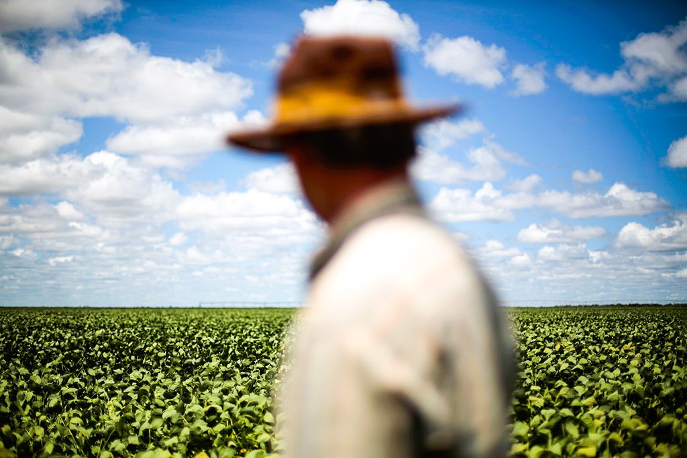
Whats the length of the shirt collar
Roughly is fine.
0.2m

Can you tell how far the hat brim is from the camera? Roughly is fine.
1.3m

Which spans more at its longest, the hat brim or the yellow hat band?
The hat brim

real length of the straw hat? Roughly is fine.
0.3m

